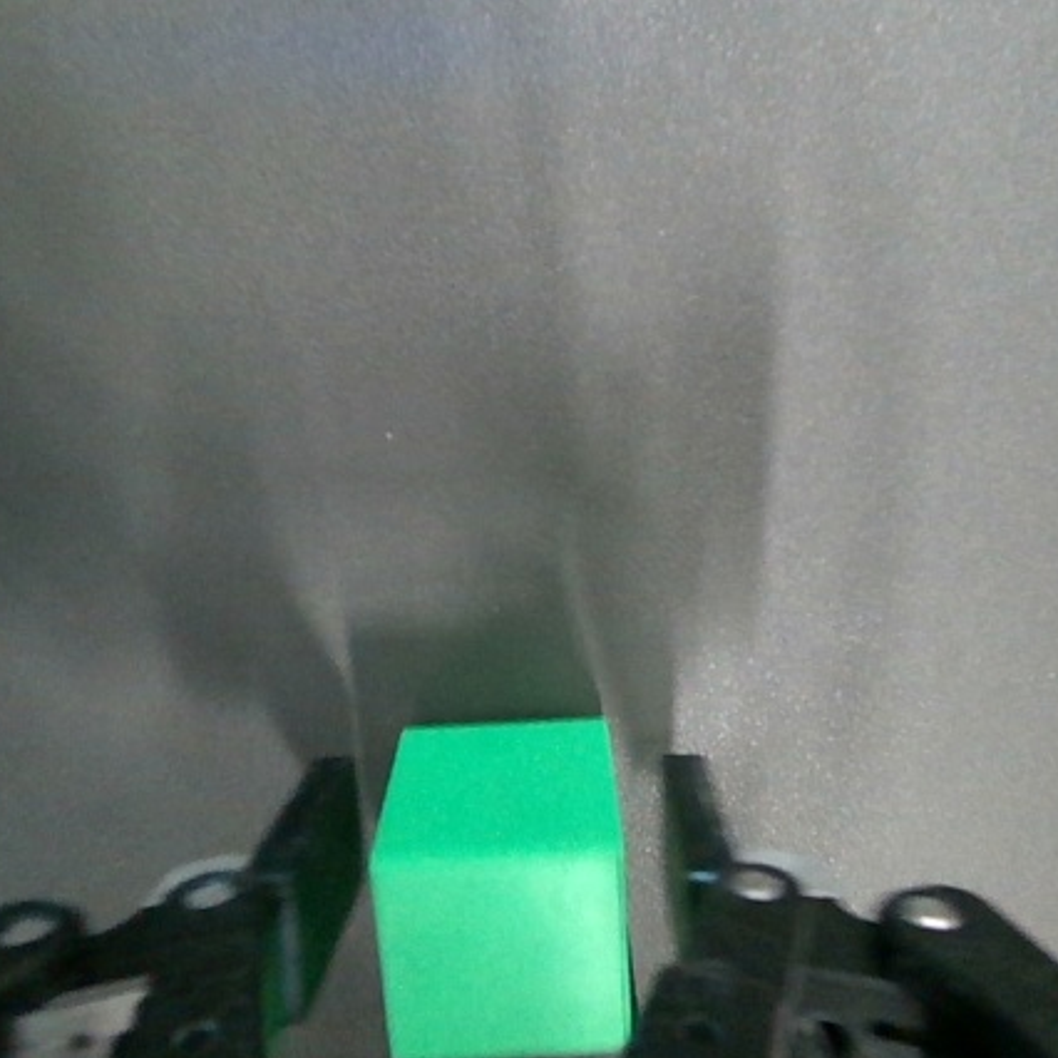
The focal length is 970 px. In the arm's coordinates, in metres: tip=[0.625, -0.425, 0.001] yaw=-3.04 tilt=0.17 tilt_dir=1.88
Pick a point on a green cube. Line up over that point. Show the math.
Green cube: at (502, 887)
Going straight down, the gripper lands at: (511, 849)
Gap right in the picture ≈ 0.001 m
Gap up in the picture ≈ 0.016 m, ignoring height (the point only appears below the landing spot because of the viewpoint)
Picture right, in the arm's axes = (cos(yaw), sin(yaw)) = (cos(-3.04), sin(-3.04)) = (-0.995, -0.101)
Picture up, in the arm's axes = (-sin(yaw), cos(yaw)) = (0.101, -0.995)
Move = gap right × picture right + gap up × picture up = 0.001 × (-0.995, -0.101) + 0.016 × (0.101, -0.995) = (0.001, -0.016) m
Goal = tip + move = (0.625, -0.425) + (0.001, -0.016) = (0.626, -0.441) m
Distance to move = √(0.001² + (-0.016)²) = 0.016 m
Lined up to begin with (within 0.02 m)? 0.016 < 0.02, so yes
